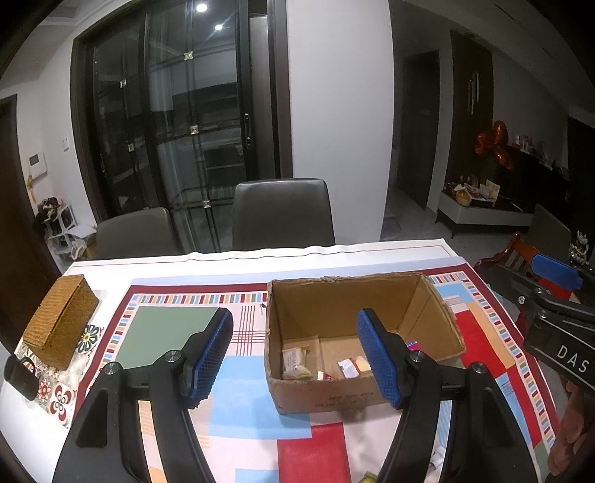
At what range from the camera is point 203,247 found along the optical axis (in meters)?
1.650

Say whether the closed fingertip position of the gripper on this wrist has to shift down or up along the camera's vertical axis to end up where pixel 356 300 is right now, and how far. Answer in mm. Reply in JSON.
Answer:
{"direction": "down", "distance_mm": 37}

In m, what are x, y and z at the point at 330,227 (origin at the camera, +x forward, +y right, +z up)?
(0.861, 0.137, 0.097)

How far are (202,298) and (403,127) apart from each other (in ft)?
11.243

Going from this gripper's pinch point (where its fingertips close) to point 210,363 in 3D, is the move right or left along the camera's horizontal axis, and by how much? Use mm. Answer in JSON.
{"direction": "left", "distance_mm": 34}

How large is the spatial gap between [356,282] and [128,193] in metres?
1.782

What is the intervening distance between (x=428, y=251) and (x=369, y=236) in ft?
2.967

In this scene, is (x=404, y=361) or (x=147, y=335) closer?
(x=404, y=361)

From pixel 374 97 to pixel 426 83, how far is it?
1.908 m

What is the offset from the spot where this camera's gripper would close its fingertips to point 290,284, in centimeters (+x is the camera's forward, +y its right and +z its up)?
(17.6, -0.5, -0.8)

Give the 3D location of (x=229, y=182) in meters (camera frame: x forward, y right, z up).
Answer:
(1.364, -0.413, 0.442)

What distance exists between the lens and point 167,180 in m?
1.318

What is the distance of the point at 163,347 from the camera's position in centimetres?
36.9

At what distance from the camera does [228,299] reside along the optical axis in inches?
19.03

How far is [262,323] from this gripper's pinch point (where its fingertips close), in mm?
321

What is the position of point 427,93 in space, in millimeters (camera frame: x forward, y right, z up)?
(1926, 1609, 1940)

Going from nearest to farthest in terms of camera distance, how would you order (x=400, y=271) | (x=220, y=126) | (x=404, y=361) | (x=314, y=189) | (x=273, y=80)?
(x=404, y=361)
(x=400, y=271)
(x=314, y=189)
(x=273, y=80)
(x=220, y=126)

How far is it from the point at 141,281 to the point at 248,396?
451 mm

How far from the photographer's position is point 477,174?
1.878m

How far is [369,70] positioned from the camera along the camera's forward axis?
88.7cm

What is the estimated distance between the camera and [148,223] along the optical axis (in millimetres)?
675

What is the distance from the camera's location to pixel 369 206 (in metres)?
1.369

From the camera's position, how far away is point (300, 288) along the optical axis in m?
0.310

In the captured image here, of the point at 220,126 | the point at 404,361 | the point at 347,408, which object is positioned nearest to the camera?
the point at 404,361

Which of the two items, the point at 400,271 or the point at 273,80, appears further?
the point at 273,80

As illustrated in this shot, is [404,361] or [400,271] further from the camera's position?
[400,271]

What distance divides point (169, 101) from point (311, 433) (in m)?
1.607
